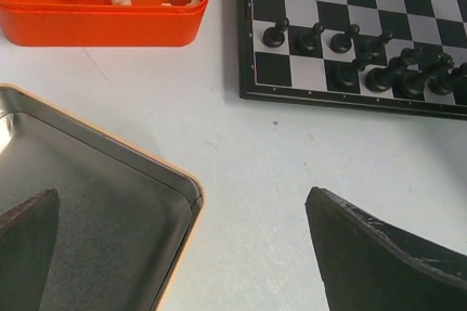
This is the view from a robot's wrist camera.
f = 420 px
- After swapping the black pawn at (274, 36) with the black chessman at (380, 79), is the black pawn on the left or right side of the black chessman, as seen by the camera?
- Right
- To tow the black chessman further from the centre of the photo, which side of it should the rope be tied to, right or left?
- Right
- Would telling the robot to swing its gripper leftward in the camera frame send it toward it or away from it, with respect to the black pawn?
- Away from it
